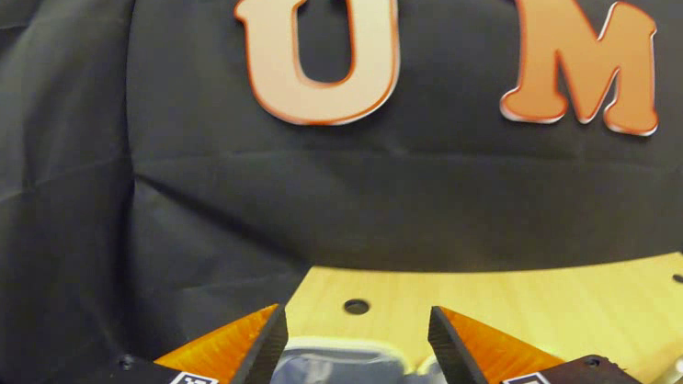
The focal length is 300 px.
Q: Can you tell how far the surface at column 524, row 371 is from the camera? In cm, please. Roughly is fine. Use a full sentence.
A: The distance from the camera to the surface at column 524, row 371 is 7 cm.
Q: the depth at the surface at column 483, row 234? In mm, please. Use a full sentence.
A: The surface at column 483, row 234 sits 567 mm from the camera.
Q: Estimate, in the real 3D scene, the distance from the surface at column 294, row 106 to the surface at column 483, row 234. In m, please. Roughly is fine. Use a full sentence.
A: The distance separating the surface at column 294, row 106 and the surface at column 483, row 234 is roughly 0.48 m.
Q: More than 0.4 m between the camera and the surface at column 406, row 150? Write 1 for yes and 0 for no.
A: 1
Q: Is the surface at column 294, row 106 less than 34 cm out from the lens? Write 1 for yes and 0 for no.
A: 0
